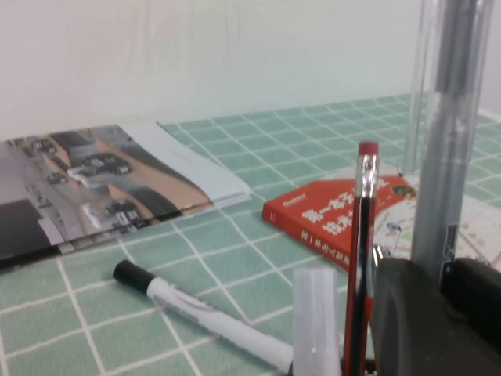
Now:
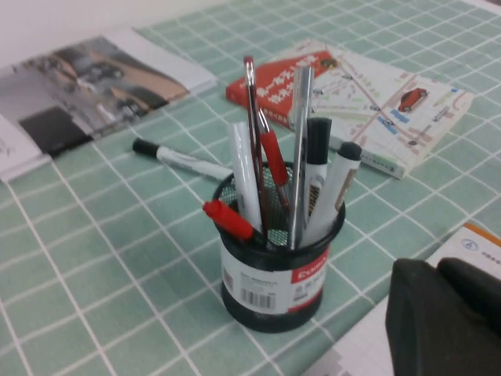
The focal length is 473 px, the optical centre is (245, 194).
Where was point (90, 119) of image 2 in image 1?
[65, 223]
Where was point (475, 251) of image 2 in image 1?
out of view
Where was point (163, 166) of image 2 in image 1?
[154, 310]
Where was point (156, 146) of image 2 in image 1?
[151, 276]
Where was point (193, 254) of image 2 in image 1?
out of view
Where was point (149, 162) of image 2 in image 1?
[134, 300]
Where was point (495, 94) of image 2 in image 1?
out of view
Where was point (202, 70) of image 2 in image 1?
[234, 179]
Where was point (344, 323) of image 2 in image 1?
out of view
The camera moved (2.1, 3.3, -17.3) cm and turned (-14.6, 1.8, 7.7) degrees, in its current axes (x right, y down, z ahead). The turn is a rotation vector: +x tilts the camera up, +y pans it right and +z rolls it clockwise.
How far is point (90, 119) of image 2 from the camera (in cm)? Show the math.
Match in image 1: (65, 223)
Lens distortion: small
Without the rotation = (65, 223) rotated by (14.6, -1.8, -7.7) degrees = (43, 127)
Disparity in x = 43 - 90 = -47 px
Pixels from centre = 43 - 245 = -202 px
Depth = (focal length × move right - pixels from centre × move ahead) / disparity = (473 × 2.1 - (-202) × (-17.3)) / (-47) = (993.3 - 3494.6) / (-47) = -2501.3 / (-47) = 53.2 cm
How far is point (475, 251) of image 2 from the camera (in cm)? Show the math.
Match in image 1: out of view, so can't triangulate
Depth ≈ 40.0 cm
